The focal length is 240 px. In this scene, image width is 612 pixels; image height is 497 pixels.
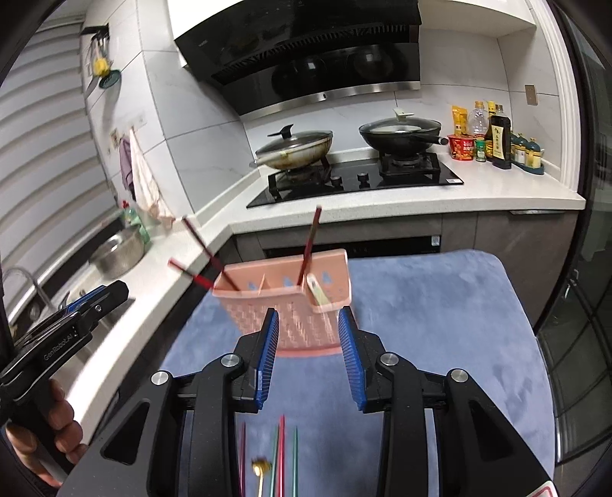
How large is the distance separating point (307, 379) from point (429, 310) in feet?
0.76

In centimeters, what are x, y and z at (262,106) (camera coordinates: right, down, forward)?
(-21.5, -72.4, 95.7)

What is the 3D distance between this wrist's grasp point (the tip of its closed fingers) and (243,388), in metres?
0.07

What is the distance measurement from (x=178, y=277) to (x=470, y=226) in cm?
83.5

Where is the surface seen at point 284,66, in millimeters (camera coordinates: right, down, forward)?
(-97, -800, 755)

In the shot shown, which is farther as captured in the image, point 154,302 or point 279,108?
point 279,108

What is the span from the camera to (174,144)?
67.4 centimetres

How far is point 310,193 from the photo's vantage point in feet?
2.58

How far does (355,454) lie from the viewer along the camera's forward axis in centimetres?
21.0

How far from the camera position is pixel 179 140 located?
2.283 feet

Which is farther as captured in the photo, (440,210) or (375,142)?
(375,142)

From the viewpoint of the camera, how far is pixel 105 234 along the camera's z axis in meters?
0.81

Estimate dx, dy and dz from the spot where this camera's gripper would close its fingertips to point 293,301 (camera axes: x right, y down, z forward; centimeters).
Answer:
(-1.8, 1.8, 15.6)

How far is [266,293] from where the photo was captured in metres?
0.28

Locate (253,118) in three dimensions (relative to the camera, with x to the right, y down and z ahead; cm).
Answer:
(-27.0, -69.9, 102.6)

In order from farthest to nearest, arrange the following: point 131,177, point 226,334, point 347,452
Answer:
point 131,177
point 226,334
point 347,452

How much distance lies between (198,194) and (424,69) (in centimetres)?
114.3

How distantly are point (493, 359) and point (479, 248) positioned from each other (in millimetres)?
495

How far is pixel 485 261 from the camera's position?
400 millimetres

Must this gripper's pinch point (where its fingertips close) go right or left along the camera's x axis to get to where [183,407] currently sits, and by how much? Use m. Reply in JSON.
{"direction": "left", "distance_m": 0.045}

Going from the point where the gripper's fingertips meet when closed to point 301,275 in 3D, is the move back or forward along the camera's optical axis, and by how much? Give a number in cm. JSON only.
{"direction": "forward", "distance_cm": 19.8}

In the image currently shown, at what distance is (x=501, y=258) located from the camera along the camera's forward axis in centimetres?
60.5

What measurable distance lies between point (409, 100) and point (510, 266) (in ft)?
2.75

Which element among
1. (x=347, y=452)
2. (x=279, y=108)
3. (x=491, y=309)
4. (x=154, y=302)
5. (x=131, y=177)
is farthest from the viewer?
(x=279, y=108)

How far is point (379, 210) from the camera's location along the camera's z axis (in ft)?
2.04

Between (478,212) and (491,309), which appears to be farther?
(478,212)

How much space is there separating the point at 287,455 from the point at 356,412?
0.11 m
